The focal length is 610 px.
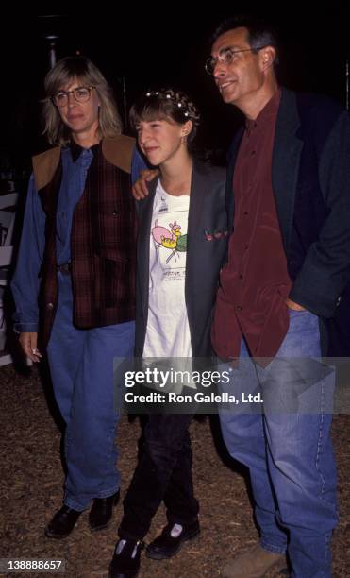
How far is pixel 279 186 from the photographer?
2.28 meters

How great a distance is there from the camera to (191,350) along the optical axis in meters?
2.73

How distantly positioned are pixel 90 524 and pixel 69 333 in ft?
3.62

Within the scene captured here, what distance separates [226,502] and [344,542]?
0.74 m

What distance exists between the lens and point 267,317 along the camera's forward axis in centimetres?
235

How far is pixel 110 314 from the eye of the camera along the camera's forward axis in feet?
9.70

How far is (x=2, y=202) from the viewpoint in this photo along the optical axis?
725 centimetres

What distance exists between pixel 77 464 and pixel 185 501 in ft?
1.95

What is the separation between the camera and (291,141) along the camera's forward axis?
89.8 inches

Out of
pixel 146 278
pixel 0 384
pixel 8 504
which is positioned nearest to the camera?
pixel 146 278

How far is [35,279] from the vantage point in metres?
3.24

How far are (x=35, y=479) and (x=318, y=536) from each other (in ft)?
6.97

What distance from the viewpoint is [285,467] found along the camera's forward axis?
93.8 inches

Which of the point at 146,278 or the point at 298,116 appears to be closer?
the point at 298,116

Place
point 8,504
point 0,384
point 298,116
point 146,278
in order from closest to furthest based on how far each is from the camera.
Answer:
point 298,116 → point 146,278 → point 8,504 → point 0,384

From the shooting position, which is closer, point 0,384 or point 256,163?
point 256,163

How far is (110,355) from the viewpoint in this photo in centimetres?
298

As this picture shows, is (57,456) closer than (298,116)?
No

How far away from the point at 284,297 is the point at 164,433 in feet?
2.88

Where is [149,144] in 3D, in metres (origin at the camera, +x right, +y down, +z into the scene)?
(-0.11, -0.64, 2.68)

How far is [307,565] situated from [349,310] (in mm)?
1047

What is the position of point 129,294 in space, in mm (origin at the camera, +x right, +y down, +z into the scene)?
(-223, 26, 2986)

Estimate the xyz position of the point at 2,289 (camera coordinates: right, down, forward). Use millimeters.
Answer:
(-1868, 5, 6555)
